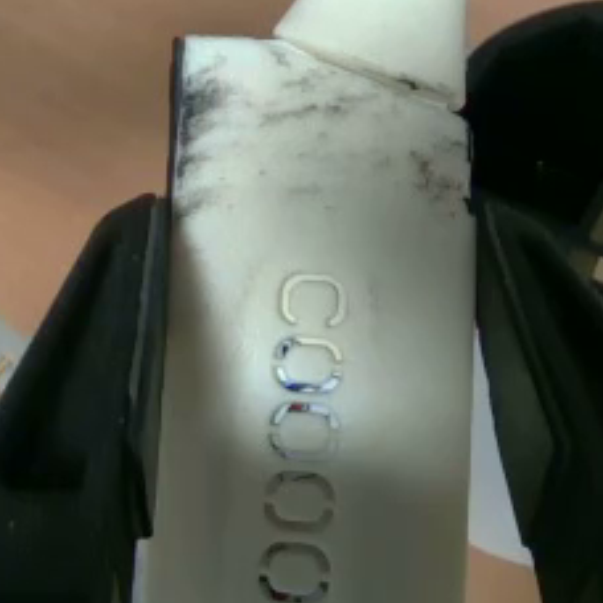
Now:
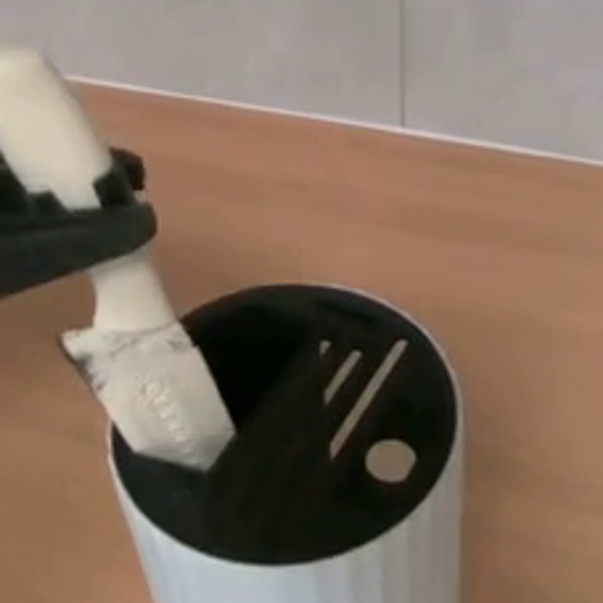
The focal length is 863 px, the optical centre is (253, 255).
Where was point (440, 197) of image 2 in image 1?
out of view
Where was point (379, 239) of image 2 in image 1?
out of view
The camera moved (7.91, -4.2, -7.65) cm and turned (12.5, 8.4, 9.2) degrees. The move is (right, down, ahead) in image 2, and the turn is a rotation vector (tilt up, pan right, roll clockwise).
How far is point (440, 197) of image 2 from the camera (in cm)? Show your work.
Same point in image 1: out of view, so can't triangulate
Depth by eye ≈ 78.2 cm
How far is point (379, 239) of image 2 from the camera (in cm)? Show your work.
Same point in image 1: out of view, so can't triangulate
Depth by eye ≈ 76.7 cm
